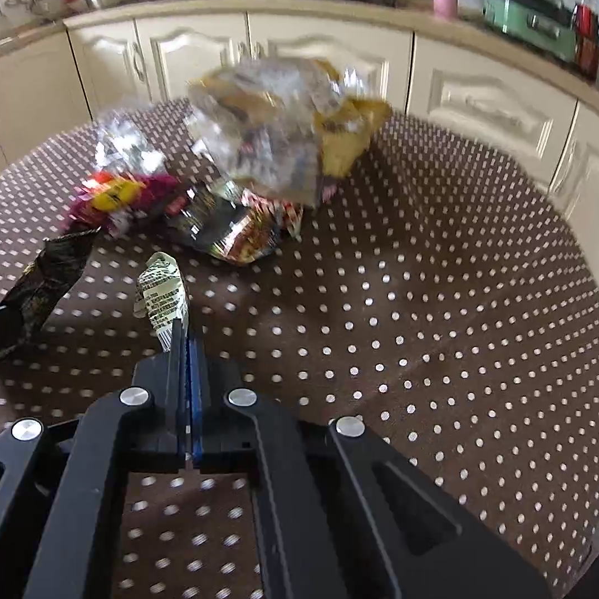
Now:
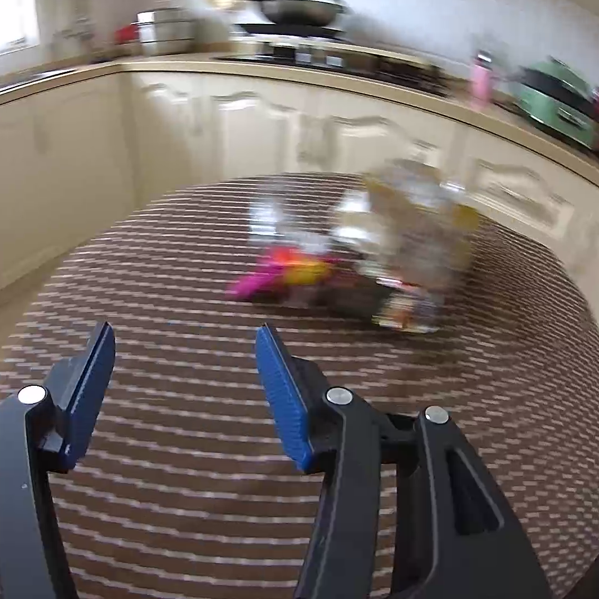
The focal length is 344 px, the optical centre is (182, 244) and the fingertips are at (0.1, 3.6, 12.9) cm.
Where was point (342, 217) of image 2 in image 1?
[195, 131]
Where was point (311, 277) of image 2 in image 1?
[115, 200]
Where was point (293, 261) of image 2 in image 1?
[104, 184]
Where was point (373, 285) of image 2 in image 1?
[214, 205]
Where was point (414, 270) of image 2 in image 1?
[271, 182]
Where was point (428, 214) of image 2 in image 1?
[280, 107]
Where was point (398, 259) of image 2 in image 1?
[249, 169]
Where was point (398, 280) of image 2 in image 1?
[248, 196]
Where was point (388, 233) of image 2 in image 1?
[222, 138]
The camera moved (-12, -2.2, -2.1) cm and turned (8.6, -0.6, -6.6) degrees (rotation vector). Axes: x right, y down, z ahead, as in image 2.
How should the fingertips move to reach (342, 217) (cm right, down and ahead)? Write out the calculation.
In image 1: (195, 131)
Lens distortion: too large to triangulate
Depth ≈ 27.9 cm
Right of the camera ≈ 14.0 cm
Down from the camera ≈ -2.3 cm
Offset = (right, down, depth) - fingertips = (14.0, -2.3, 27.9) - (0.1, 3.6, 12.9) = (13.9, -5.9, 15.0) cm
Would the fingertips close on that exact spot? no
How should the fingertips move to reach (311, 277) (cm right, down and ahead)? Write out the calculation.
In image 1: (115, 200)
Lens distortion: small
Corrected for the turn = (115, 200) rotated by (-8.6, 0.6, 6.6) degrees = (122, 245)
Parallax in x = 122 - 311 = -189 px
Pixels from centre = 122 - 182 = -60 px
Depth = (focal length * move right - pixels from centre * move ahead) / parallax = (344 * (-12) - (-60) * (-2.1)) / (-189) = (-4128 - 126) / (-189) = -4254 / (-189) = 22.5 cm
Right of the camera ≈ 8.9 cm
Down from the camera ≈ 2.3 cm
Offset = (right, down, depth) - fingertips = (8.9, 2.3, 22.5) - (0.1, 3.6, 12.9) = (8.8, -1.3, 9.6) cm
Would the fingertips close on that exact spot? no
